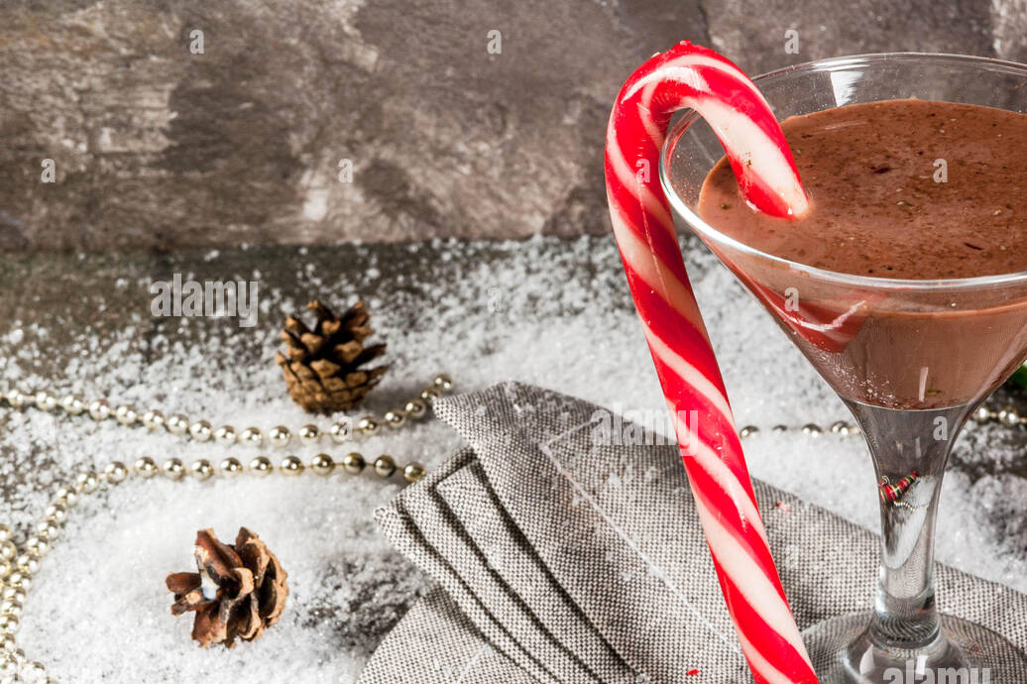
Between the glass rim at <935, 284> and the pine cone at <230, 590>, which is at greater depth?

the pine cone

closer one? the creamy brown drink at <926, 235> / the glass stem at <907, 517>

the creamy brown drink

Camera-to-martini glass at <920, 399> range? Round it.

41 cm

